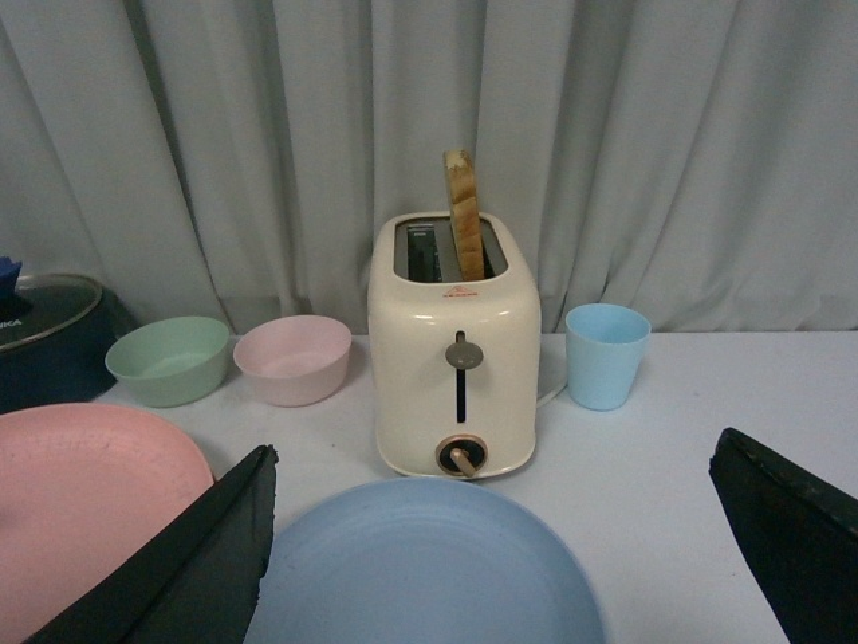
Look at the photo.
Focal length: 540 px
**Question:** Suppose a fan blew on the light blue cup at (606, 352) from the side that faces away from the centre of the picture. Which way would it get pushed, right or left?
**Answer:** left

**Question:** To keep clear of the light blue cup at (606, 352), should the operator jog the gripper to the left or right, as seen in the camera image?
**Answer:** left

